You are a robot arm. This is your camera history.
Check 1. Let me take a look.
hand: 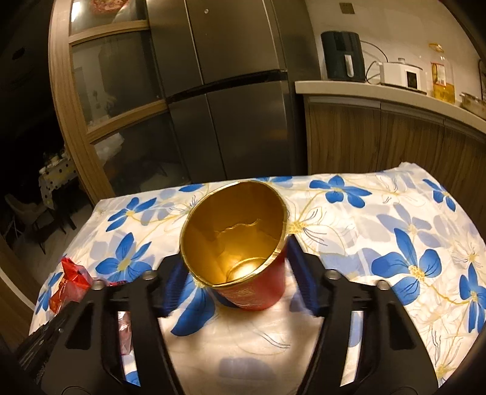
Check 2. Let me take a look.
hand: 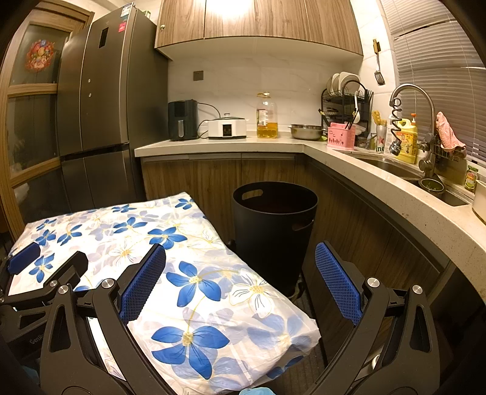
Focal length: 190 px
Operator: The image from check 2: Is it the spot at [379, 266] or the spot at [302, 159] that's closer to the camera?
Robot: The spot at [379, 266].
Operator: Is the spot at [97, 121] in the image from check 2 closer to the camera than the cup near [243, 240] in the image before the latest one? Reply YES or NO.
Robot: NO.
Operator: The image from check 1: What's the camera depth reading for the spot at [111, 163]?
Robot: 849 millimeters.
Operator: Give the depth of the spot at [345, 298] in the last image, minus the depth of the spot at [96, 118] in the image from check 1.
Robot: -640 millimeters.
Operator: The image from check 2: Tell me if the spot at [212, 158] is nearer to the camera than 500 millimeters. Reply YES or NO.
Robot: NO.
